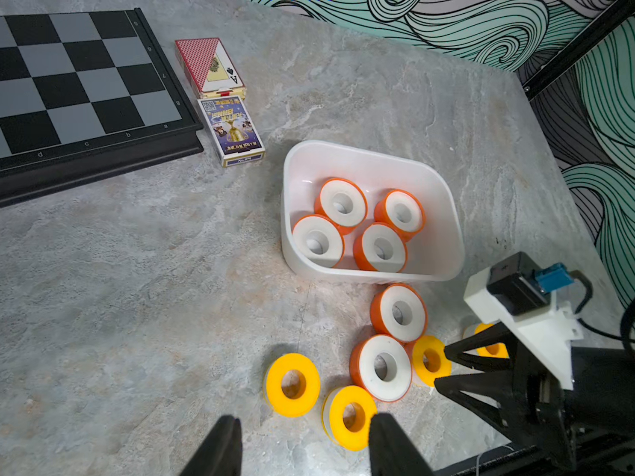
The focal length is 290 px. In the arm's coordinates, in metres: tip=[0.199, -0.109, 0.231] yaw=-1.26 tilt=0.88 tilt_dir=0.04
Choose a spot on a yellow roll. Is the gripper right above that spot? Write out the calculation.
Yellow roll: pixel (292, 407)
Going straight down, the gripper lands at: (238, 394)
Error right in the picture ≈ 0.054 m
Error up in the picture ≈ -0.012 m
Picture right, in the arm's axes = (cos(yaw), sin(yaw)) = (cos(-1.26), sin(-1.26)) = (0.306, -0.952)
Picture up, in the arm's axes = (-sin(yaw), cos(yaw)) = (0.952, 0.306)
Move = error right * picture right + error up * picture up = 0.054 * (0.306, -0.952) + (-0.012) * (0.952, 0.306) = (0.005, -0.055) m
New position = tip + move = (0.199, -0.109) + (0.005, -0.055) = (0.204, -0.164) m
Length of the move = sqrt(0.005^2 + (-0.055)^2) = 0.055 m
Lined up (within 0.02 m)? 0.055 >= 0.02, so no
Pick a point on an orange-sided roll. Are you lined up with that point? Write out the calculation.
Orange-sided roll: pixel (398, 211)
Going straight down, the gripper lands at: (238, 394)
Error right in the picture ≈ 0.216 m
Error up in the picture ≈ 0.235 m
Picture right, in the arm's axes = (cos(yaw), sin(yaw)) = (cos(-1.26), sin(-1.26)) = (0.306, -0.952)
Picture up, in the arm's axes = (-sin(yaw), cos(yaw)) = (0.952, 0.306)
Move = error right * picture right + error up * picture up = 0.216 * (0.306, -0.952) + 0.235 * (0.952, 0.306) = (0.290, -0.134) m
New position = tip + move = (0.199, -0.109) + (0.290, -0.134) = (0.489, -0.243) m
Length of the move = sqrt(0.290^2 + (-0.134)^2) = 0.319 m
Lined up (within 0.02 m)? 0.319 >= 0.02, so no
